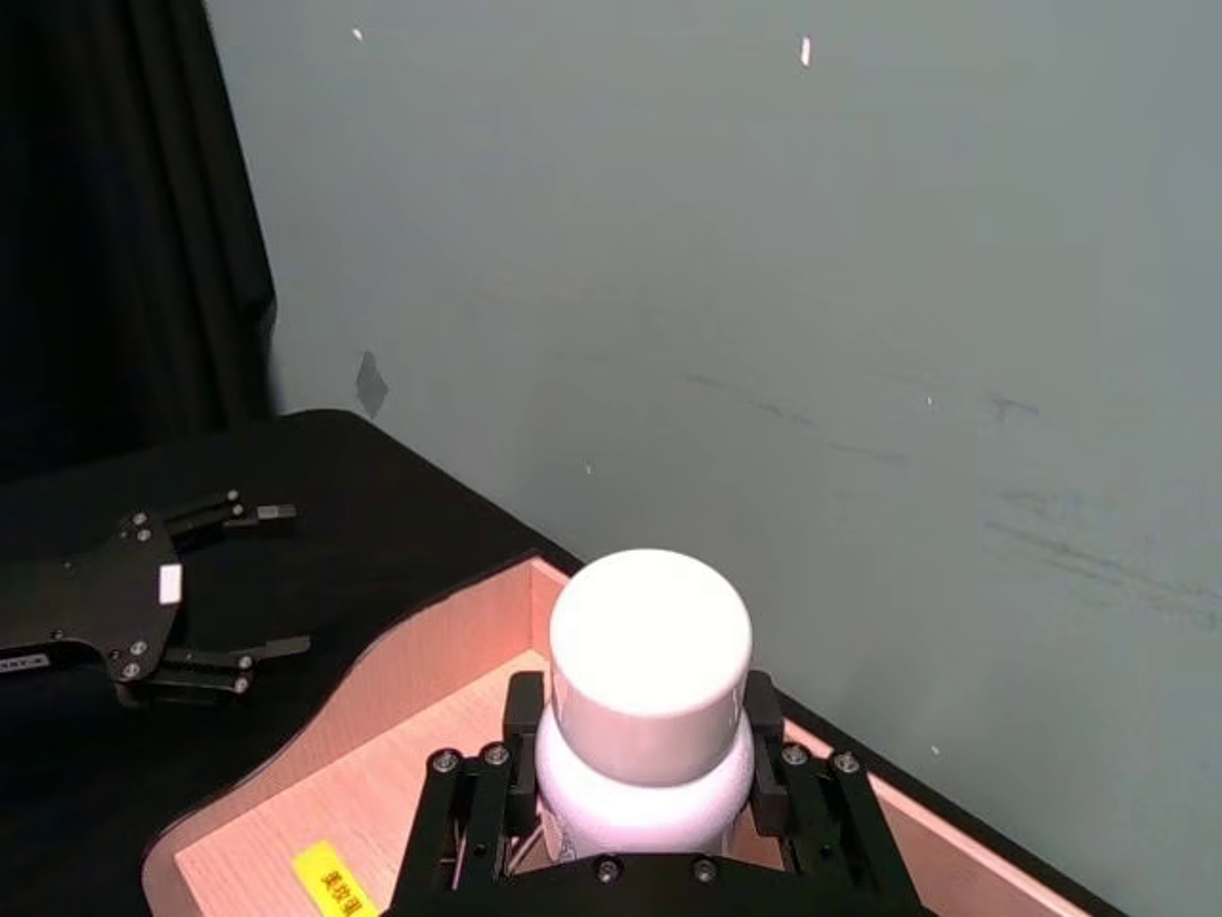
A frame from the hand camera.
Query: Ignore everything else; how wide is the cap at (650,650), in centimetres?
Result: ~3.1 centimetres
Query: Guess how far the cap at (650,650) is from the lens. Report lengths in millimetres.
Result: ~121 millimetres
